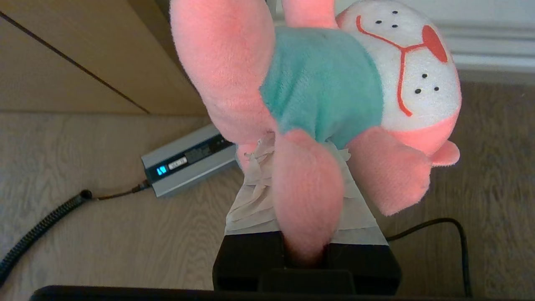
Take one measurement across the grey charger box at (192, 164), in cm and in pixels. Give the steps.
Physical span ≈ 11.0 cm
Opposite edges: (180, 138), (200, 180)
Span in pixels = √((200 − 180)² + (180 − 138)²) = 47 px
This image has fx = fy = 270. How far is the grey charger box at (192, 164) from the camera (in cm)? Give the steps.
Distance = focal length × physical span / span in pixels = 270 × 11.0 / 47 = 63.2 cm
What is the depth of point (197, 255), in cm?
63.7
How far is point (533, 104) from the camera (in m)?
0.68
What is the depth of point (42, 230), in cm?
63.7
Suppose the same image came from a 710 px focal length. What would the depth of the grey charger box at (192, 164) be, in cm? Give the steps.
Distance = focal length × physical span / span in pixels = 710 × 11.0 / 47 = 166.2 cm
